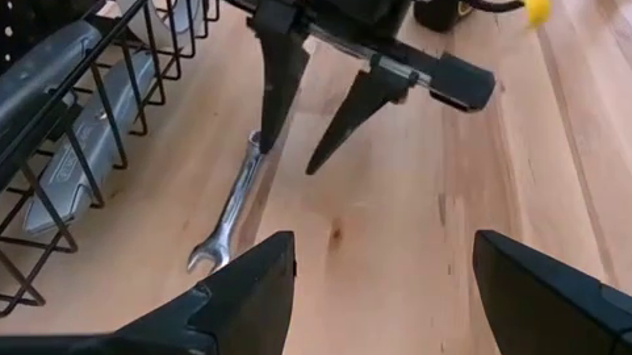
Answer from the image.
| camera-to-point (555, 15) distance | 45.9 cm |
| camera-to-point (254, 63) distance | 39.3 cm |
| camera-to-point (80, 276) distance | 25.7 cm |
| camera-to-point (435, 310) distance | 24.1 cm |
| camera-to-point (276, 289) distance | 8.7 cm |
